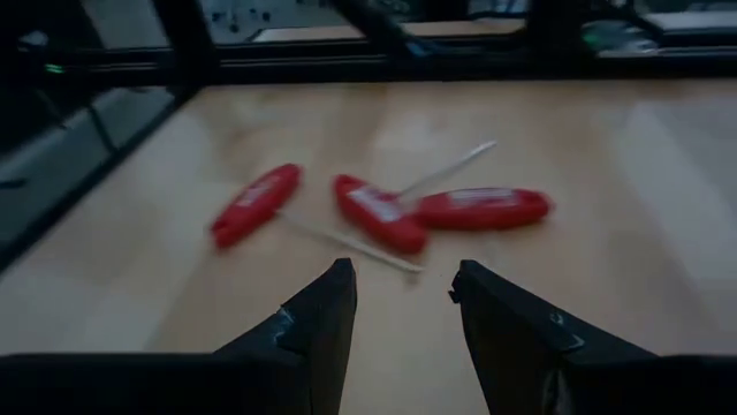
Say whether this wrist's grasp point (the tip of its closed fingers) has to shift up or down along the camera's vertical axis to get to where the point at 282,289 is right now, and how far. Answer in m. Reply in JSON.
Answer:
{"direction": "down", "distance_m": 0.024}

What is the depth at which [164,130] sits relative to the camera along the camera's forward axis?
0.34m

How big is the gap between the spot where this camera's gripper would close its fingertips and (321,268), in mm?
106

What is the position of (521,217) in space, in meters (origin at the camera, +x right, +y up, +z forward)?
(0.085, -0.005, 0.211)

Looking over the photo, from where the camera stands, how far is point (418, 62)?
36.4cm

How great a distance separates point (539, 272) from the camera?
7.60 inches

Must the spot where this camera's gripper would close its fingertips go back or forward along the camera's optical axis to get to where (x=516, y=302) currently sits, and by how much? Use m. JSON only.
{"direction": "back", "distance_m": 0.033}

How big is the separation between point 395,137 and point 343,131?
0.04 metres

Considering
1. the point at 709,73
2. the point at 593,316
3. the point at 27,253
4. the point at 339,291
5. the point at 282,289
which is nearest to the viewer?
the point at 339,291

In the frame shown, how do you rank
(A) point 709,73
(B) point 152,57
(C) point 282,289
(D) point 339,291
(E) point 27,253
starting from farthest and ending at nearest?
(B) point 152,57
(A) point 709,73
(E) point 27,253
(C) point 282,289
(D) point 339,291

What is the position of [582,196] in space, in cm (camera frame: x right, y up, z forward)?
(13.1, 0.8, 23.2)

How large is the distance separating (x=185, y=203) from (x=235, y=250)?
0.226 ft

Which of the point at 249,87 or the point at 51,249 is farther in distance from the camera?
the point at 249,87

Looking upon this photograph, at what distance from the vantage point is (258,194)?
237mm

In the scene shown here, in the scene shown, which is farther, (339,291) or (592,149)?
(592,149)

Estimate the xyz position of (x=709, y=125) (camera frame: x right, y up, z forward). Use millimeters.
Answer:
(252, 63, 276)

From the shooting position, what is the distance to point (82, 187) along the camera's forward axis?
0.933 ft

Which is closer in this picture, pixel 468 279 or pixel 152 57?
pixel 468 279

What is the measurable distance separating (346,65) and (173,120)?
0.18 m

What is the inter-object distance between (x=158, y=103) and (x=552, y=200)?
1.252 ft

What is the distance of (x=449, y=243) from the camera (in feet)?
0.70

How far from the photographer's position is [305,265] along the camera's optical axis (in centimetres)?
21.0

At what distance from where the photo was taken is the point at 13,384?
0.04 m

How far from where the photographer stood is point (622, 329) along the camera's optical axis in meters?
0.17

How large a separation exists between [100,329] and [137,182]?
133mm

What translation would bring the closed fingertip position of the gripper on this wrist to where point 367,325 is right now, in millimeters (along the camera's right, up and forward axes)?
(-12, -37, 70)

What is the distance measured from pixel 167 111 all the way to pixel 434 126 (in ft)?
0.87
